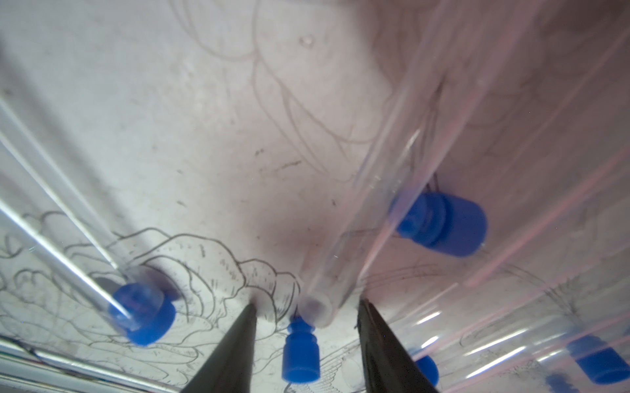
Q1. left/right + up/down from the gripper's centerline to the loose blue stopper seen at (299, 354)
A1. 0.2 inches to the left, 0.2 inches down

